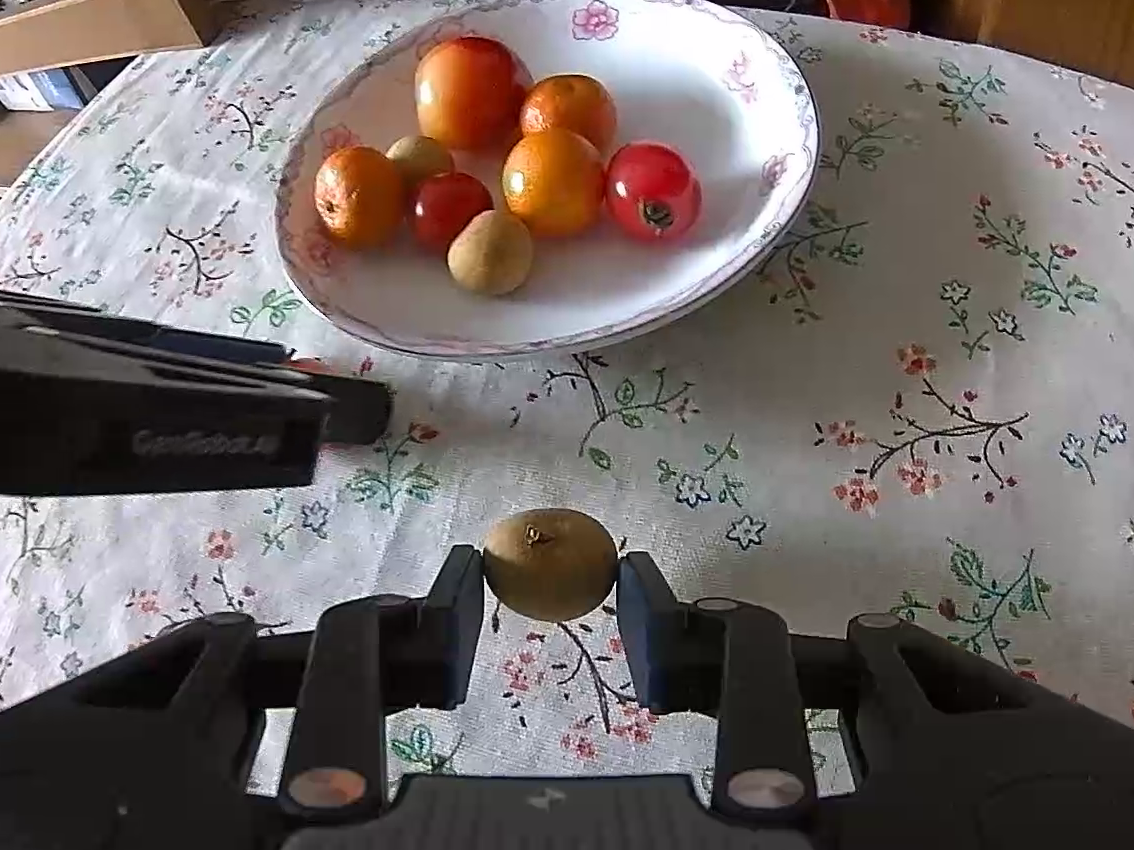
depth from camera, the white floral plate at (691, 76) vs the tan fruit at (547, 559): farther
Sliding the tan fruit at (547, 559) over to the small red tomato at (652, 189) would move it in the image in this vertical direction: up.
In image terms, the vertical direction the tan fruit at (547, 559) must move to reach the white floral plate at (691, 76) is up.
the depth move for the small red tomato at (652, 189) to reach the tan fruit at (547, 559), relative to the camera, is closer
